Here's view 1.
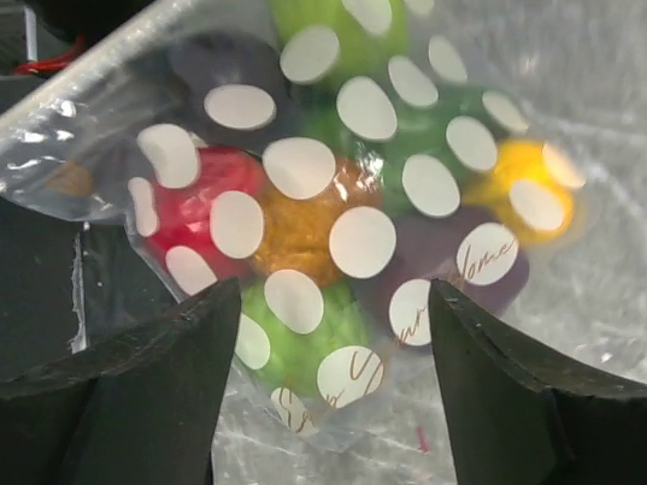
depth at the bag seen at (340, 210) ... 0.193 metres.
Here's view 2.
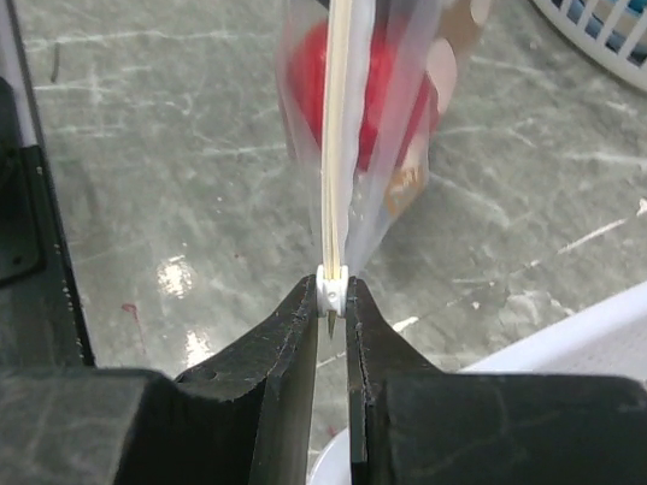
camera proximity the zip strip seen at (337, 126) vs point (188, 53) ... The zip strip seen at (337, 126).
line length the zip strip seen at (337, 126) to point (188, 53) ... 0.363 metres.
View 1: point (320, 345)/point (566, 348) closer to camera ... Point (320, 345).
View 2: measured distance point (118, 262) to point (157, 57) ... 0.202 metres.
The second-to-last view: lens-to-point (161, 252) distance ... 0.230 metres.
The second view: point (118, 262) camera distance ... 0.360 metres.
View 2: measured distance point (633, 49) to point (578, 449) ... 0.436 metres.
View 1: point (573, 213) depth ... 0.226 metres.
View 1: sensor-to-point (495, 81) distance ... 0.303 metres.
